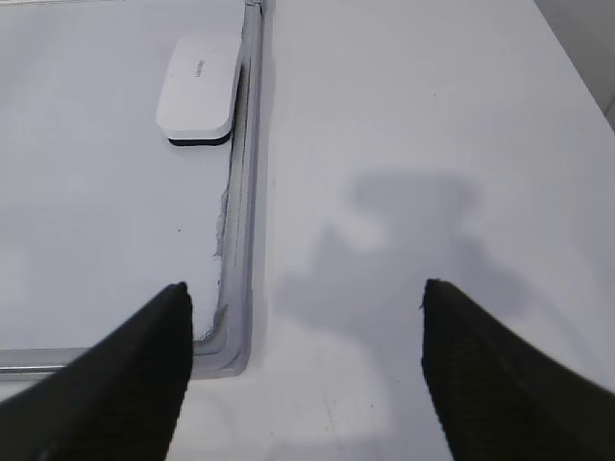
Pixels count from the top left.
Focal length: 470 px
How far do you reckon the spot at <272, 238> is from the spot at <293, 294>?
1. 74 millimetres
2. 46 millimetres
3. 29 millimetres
2
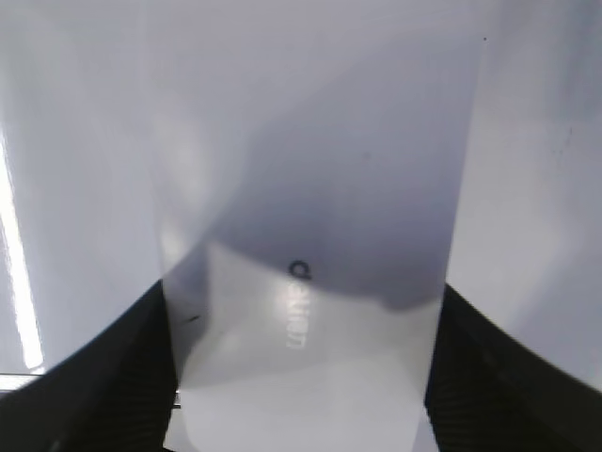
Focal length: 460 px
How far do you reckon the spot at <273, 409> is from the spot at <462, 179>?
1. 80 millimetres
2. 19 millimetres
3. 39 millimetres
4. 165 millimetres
4
